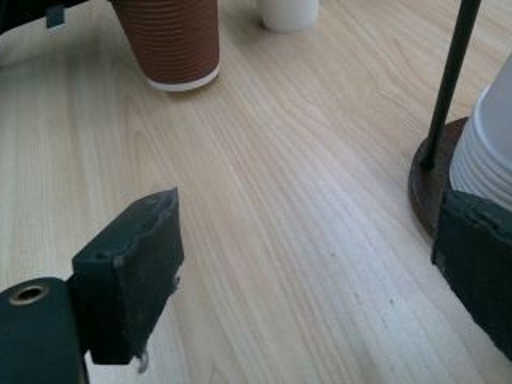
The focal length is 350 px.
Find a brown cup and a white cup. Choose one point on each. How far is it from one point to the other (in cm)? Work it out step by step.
Brown cup: at (170, 28), depth ~ 23.5 cm
White cup: at (290, 21), depth ~ 31.1 cm
Difference in the image plane ~ 9.4 cm
Depth difference = 31.1 - 23.5 = 7.6 cm
Distance = sqrt(difference in the image plane**2 + depth difference**2) = sqrt(9.4**2 + 7.6**2) = 12.1 cm
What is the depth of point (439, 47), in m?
0.279
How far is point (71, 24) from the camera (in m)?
0.388
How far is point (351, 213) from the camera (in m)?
0.207
